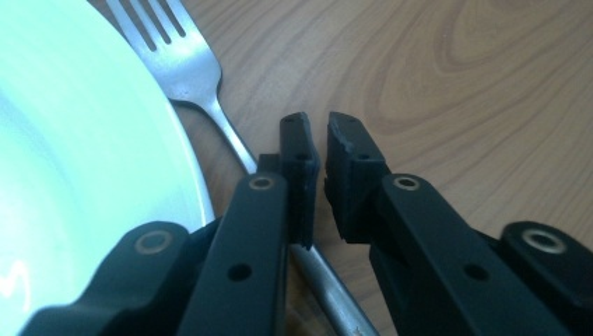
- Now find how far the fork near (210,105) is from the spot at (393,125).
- 0.073 metres
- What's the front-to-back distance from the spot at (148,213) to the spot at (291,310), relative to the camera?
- 0.029 metres
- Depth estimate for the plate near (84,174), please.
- 0.077 metres
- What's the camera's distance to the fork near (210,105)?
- 0.108 metres
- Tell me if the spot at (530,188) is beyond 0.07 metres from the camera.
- yes
